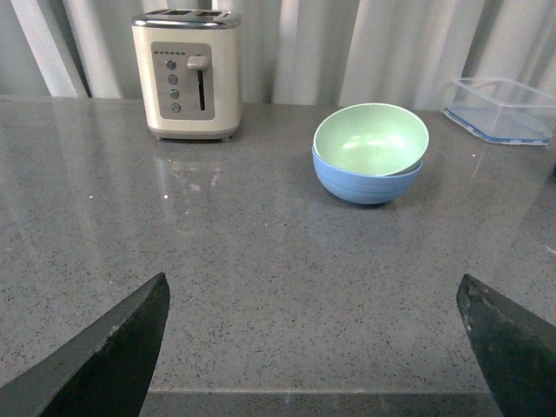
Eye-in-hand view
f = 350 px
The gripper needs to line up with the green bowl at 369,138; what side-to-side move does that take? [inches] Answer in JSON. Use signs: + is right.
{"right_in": 4.5}

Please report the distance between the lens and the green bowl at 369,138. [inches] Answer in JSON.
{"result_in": 18.1}

